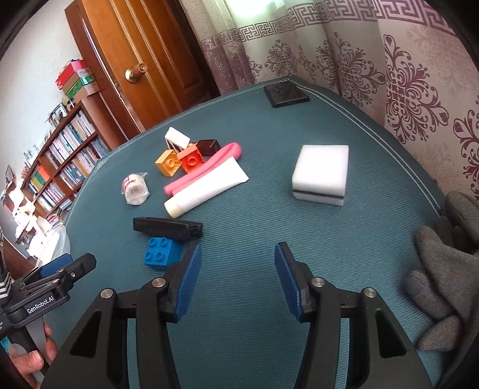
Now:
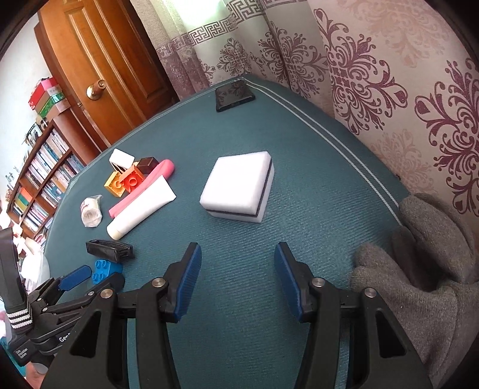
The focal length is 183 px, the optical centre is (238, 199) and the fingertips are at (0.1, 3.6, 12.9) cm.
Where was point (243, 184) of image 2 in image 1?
[333, 169]
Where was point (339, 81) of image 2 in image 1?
[395, 96]
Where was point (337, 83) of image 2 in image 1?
[394, 98]
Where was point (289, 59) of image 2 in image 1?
[348, 69]
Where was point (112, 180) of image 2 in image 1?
[165, 158]
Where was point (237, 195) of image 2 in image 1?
[329, 179]
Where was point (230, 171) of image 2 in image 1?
[317, 157]
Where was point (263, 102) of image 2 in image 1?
[318, 104]
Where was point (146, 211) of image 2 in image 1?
[214, 190]
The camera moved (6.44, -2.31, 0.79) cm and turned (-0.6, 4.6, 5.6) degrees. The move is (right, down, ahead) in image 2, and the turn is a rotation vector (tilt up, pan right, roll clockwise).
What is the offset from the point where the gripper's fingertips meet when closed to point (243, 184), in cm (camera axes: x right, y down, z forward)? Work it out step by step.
In image 1: (333, 169)
Lens distortion: too large to triangulate
Estimated depth ≈ 14.2 cm
Right of the camera = (x - centre x) × depth / focal length = (243 - 238) × 14.2 / 183 = 0.4 cm
Down from the camera = (y - centre y) × depth / focal length = (184 - 199) × 14.2 / 183 = -1.2 cm
From the fingertips = (right, down, depth) - fingertips = (0.4, -1.2, 14.2) - (0.1, 3.6, 12.9) = (0.3, -4.8, 1.3) cm
Is that point where the fingertips would close? no
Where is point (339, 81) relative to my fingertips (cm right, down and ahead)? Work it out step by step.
In image 1: (395, 96)
Lens distortion: too large to triangulate
Estimated depth ≈ 13.7 cm
Right of the camera ≈ 10.3 cm
Down from the camera ≈ -12.1 cm
From the fingertips = (right, down, depth) - fingertips = (10.3, -12.1, 13.7) - (0.1, 3.6, 12.9) = (10.2, -15.7, 0.8) cm
Is that point where the fingertips would close? no
